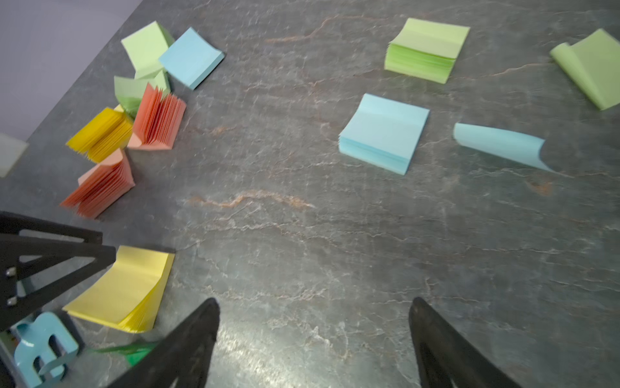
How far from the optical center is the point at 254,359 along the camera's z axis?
0.207 metres

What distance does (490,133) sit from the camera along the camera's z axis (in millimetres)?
225

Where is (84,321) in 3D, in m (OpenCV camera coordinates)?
(-0.276, 0.151, 0.264)

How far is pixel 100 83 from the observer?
432 mm

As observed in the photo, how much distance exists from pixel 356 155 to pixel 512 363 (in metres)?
0.206

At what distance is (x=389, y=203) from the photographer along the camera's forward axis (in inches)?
9.00

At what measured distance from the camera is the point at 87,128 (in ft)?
1.059

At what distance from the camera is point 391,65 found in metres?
0.282

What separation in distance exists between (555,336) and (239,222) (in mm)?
298

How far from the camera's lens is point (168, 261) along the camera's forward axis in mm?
258

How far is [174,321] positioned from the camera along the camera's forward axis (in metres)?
0.239

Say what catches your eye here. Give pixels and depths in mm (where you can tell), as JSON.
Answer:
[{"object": "green page", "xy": [590, 67]}, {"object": "loose curled blue page", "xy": [500, 144], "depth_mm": 221}]

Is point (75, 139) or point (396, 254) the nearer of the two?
point (396, 254)

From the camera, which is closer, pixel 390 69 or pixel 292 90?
pixel 390 69

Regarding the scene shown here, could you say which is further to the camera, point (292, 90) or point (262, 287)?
point (292, 90)

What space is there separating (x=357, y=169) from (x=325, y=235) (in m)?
0.079

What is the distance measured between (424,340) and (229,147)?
0.952 feet

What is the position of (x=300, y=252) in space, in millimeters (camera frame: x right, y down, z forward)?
(-12, 63, 231)
